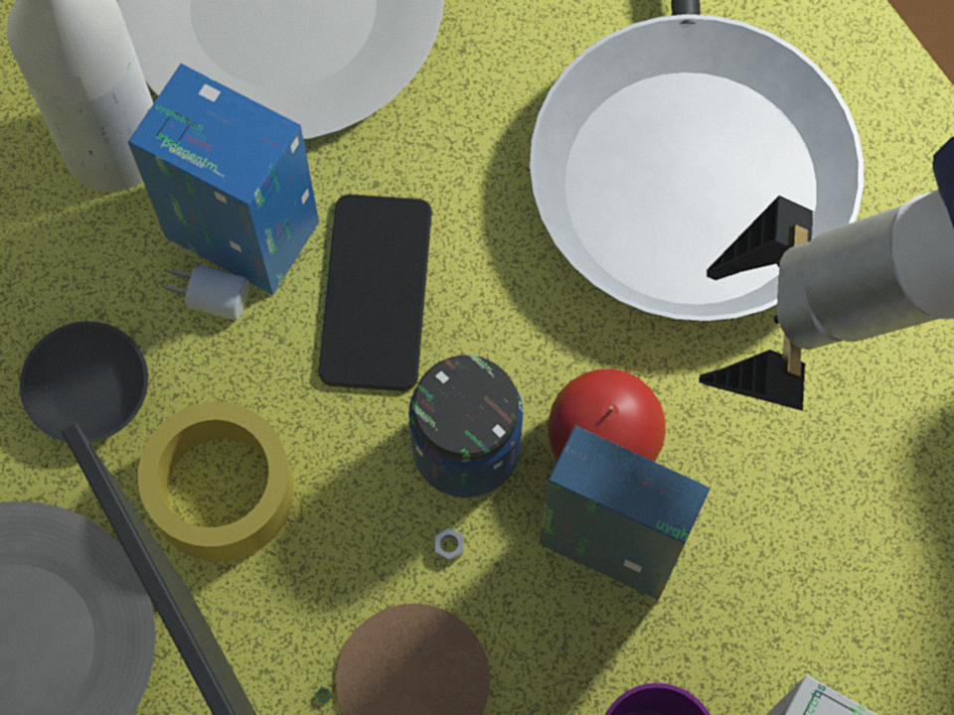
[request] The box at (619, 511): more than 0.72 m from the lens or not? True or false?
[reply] true
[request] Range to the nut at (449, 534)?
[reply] about 1.36 m
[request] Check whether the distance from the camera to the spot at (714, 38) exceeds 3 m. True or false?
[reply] false
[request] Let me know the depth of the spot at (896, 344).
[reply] about 1.41 m
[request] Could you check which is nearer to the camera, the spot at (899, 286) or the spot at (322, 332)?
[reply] the spot at (899, 286)
